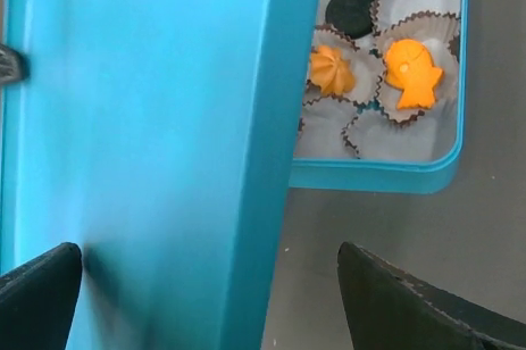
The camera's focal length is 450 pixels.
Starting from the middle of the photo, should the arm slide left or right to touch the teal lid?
Left.
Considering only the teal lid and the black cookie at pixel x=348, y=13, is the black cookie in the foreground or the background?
The background.
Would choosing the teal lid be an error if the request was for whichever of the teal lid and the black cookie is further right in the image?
Yes.
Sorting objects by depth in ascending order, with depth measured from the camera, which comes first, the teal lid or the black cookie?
The teal lid.
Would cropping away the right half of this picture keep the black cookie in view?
No.
